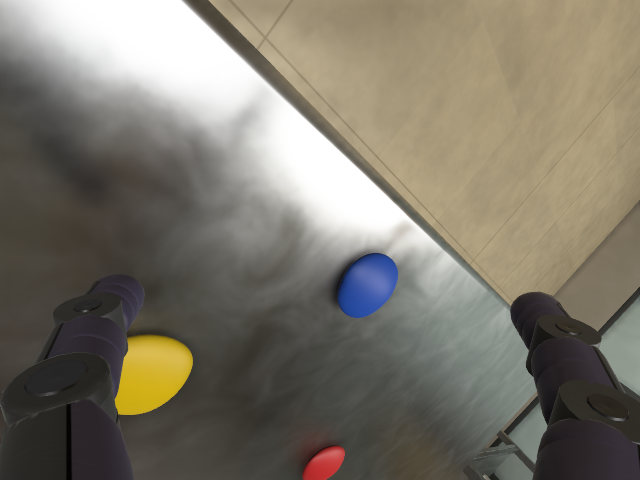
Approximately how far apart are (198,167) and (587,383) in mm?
163

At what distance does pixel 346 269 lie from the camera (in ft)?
0.893

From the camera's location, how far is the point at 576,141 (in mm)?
2159

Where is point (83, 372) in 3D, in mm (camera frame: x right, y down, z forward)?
(-51, 29, 80)

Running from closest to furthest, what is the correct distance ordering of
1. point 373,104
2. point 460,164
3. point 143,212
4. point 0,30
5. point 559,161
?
1. point 0,30
2. point 143,212
3. point 373,104
4. point 460,164
5. point 559,161

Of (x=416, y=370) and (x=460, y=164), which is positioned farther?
(x=460, y=164)

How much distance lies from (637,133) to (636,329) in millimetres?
1625

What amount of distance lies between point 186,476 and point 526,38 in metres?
1.816

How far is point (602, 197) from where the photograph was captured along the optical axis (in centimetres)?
284.0

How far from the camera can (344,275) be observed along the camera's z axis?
267 mm

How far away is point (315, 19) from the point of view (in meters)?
1.017

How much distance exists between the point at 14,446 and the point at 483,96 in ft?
5.776

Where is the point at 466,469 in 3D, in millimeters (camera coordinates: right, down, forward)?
(727, 1139, 1842)

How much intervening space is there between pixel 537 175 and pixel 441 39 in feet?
4.039

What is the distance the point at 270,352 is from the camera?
0.907ft

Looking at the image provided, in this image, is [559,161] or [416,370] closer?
[416,370]

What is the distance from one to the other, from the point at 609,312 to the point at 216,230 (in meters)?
3.982

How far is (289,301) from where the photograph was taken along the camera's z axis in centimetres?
25.8

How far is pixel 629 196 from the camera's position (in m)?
3.156

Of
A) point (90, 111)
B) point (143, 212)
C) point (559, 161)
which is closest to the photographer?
point (90, 111)

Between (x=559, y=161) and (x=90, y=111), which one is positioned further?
(x=559, y=161)

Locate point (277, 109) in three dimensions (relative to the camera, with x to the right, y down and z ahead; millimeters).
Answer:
(-21, -63, 180)

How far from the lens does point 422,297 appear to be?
0.356 m
